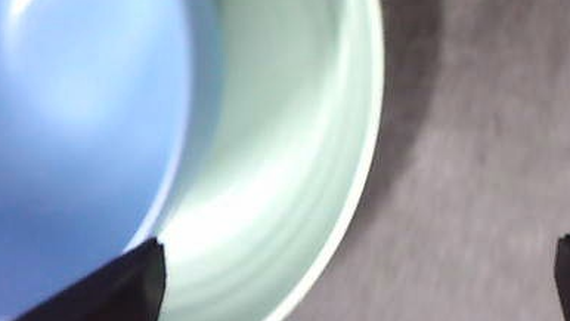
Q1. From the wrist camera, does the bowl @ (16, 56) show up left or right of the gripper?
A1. left

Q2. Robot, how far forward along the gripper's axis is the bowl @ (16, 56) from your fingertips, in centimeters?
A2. around 12.4 centimeters

